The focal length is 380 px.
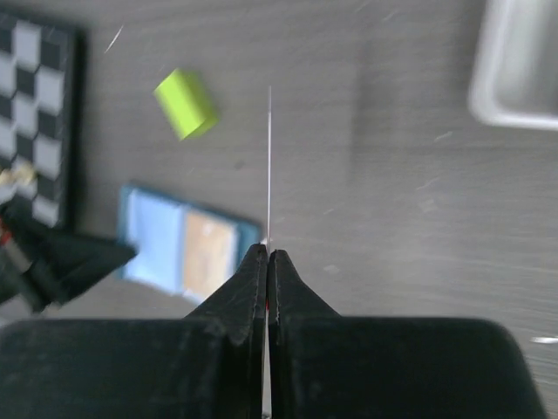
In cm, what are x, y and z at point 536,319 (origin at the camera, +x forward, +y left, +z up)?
(26.9, -18.5, -7.9)

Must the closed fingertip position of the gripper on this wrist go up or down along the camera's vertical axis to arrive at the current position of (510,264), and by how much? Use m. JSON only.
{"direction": "down", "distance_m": 0.021}

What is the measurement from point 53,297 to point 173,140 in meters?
0.181

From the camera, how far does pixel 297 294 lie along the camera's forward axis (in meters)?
0.092

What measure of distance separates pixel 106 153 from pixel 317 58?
24.5 cm

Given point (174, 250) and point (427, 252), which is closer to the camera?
point (427, 252)

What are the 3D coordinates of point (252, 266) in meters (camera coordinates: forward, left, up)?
(0.115, 0.008, -0.017)

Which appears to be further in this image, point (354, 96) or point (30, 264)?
point (30, 264)

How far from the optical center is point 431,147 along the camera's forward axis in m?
0.269

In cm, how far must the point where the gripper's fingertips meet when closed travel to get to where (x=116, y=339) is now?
11.7

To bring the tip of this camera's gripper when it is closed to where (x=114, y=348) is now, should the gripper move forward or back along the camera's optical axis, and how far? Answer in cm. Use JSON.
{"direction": "back", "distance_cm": 11.7}

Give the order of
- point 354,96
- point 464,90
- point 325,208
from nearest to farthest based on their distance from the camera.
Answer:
point 464,90
point 354,96
point 325,208

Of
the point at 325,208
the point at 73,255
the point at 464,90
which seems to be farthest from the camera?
the point at 73,255

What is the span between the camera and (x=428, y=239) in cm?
28.6

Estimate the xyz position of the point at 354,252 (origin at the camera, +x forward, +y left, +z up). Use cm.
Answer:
(31.2, -6.2, -3.6)

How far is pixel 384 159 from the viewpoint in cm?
28.4

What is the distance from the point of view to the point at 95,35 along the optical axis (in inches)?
14.35

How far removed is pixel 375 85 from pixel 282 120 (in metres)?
0.077

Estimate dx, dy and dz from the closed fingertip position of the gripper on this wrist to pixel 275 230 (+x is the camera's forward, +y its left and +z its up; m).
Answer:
(0.188, 0.000, -0.001)

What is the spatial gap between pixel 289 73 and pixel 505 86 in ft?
0.495

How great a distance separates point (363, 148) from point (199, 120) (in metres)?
0.137

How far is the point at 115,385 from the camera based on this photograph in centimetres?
3.1

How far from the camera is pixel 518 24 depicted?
232 millimetres

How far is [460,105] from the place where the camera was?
25.5 centimetres

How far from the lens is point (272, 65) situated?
30.2 centimetres

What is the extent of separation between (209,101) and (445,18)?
0.635 feet

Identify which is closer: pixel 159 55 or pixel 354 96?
pixel 354 96
